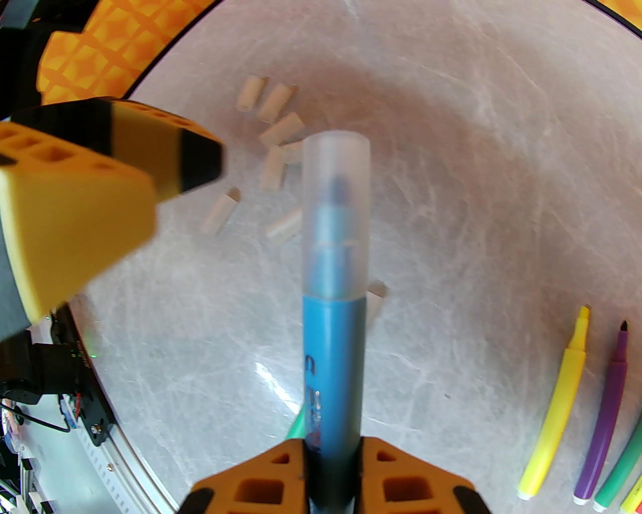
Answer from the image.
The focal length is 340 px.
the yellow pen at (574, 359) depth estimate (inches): 5.9
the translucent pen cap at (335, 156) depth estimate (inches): 2.7
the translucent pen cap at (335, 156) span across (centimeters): 1.5
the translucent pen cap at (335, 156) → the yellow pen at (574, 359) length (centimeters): 18.1
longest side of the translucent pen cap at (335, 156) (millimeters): 38
